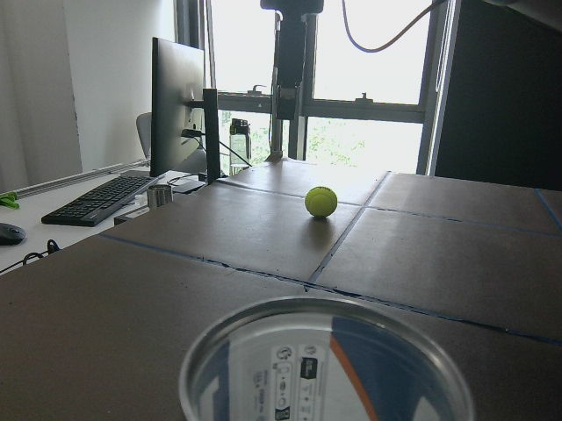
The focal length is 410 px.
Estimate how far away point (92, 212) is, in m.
1.07
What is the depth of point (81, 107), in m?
2.16
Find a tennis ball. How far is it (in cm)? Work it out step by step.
Pixel: (320, 201)
Edges: (305, 201), (336, 201)
Size in pixels = 336 - 305 = 31 px
Actual size ~ 6.4 cm
Depth = focal length * actual size / size in pixels = 410 * 6.4 / 31 = 84.6 cm
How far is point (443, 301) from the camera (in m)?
0.55
